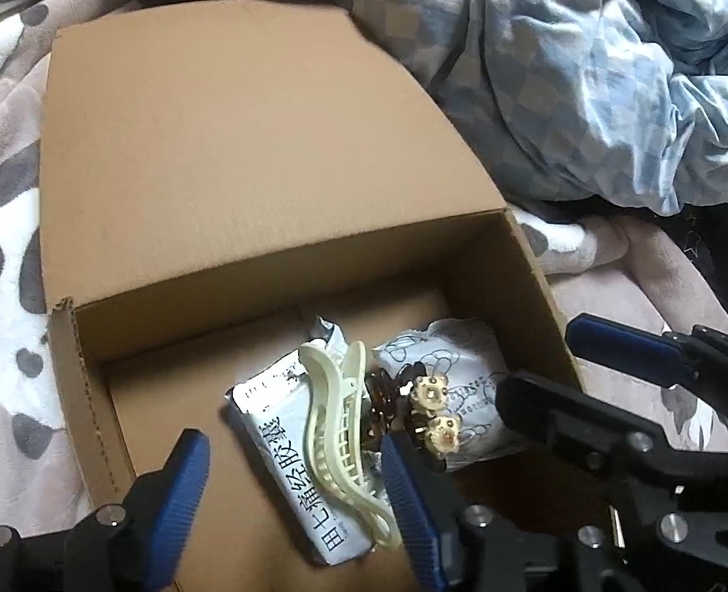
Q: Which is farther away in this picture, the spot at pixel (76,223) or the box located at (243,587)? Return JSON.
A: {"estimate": "box located at (243,587)"}
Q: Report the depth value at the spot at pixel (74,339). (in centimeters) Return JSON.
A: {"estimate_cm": 11.0}
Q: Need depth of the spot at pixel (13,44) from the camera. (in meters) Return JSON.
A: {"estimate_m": 0.194}
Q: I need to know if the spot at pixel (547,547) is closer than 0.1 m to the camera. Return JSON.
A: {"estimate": true}
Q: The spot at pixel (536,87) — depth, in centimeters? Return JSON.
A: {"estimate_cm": 23.7}
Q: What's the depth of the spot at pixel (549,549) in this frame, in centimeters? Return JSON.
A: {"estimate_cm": 6.7}
